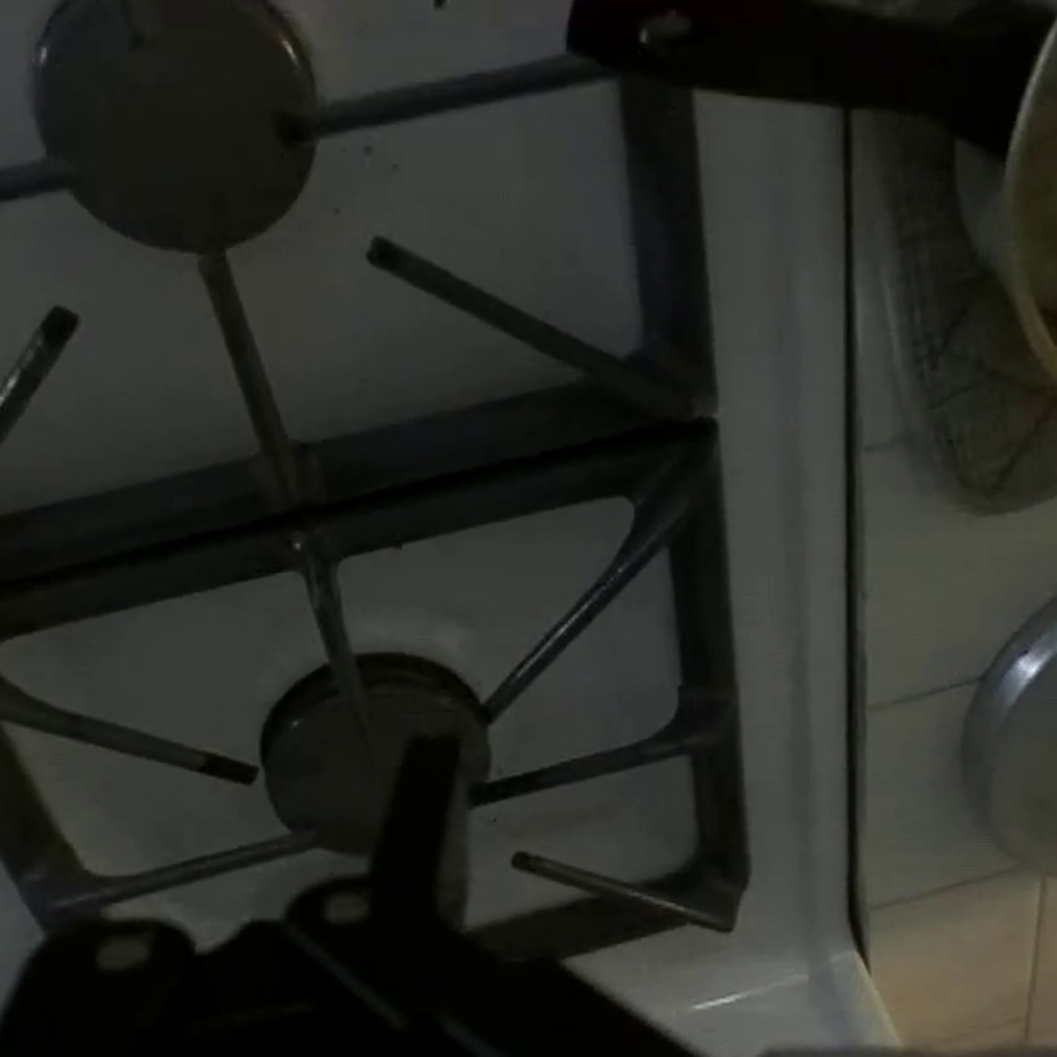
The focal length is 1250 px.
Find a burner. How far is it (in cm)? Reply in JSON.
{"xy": [175, 82], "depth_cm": 30.6}
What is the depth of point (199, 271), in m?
0.342
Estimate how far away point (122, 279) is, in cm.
34.0
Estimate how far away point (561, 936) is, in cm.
51.7
